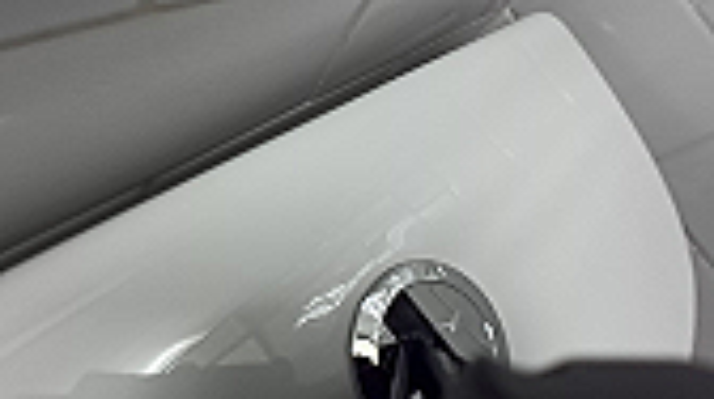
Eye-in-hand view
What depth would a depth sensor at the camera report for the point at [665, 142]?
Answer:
~257 millimetres
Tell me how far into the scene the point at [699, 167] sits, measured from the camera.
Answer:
~251 millimetres
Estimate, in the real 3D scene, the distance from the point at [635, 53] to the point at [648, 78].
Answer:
~19 millimetres
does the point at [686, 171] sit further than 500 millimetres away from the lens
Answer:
no
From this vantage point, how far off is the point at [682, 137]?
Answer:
~249 millimetres
